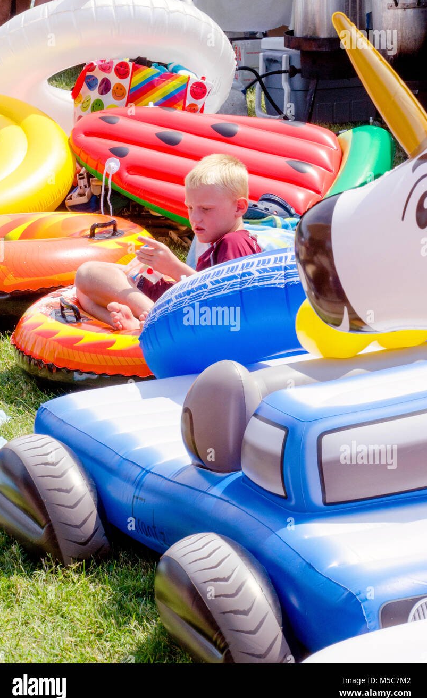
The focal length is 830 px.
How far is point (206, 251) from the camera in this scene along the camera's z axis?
7.77 ft

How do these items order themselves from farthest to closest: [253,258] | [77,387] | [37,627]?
1. [77,387]
2. [253,258]
3. [37,627]

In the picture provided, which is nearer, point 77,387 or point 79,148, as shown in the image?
point 77,387

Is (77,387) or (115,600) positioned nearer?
(115,600)

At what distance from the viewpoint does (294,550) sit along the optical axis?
1.35 m

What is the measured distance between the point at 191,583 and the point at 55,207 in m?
2.84

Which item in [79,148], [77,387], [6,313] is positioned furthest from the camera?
[79,148]

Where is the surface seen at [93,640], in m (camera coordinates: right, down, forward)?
(-0.23, 0.55, 1.55)

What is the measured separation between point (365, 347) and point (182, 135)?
2.56 m

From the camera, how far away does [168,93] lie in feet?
14.5

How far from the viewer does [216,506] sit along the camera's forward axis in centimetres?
154

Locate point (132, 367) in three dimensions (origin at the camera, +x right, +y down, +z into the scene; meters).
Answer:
(-0.25, 0.06, 2.52)

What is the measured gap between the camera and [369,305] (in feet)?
4.03

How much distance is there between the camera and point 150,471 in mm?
1712

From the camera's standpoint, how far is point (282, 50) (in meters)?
5.78

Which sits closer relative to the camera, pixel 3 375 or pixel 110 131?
pixel 3 375

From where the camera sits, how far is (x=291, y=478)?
1.40m

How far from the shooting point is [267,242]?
2558 millimetres

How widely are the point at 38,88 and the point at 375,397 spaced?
389 centimetres

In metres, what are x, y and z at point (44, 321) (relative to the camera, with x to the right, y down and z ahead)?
(-0.56, -0.09, 2.73)

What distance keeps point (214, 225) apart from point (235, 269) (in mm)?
392

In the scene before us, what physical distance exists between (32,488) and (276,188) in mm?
2213

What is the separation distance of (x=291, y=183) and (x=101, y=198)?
0.86 m
